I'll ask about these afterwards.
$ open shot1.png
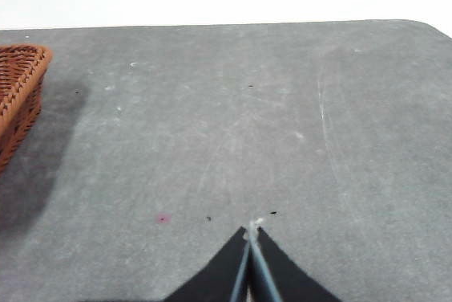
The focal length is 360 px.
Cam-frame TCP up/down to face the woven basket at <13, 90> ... Up
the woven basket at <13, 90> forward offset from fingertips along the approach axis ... 8.5 inches
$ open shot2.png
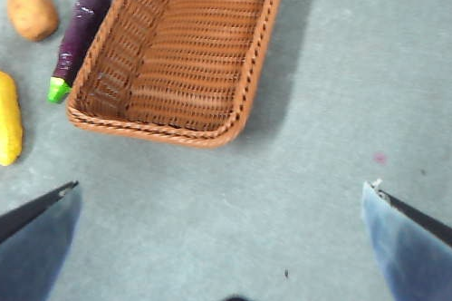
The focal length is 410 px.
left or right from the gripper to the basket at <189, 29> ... Left
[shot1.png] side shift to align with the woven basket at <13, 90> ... 8.6 inches to the left
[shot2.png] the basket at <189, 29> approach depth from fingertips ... 15.4 inches
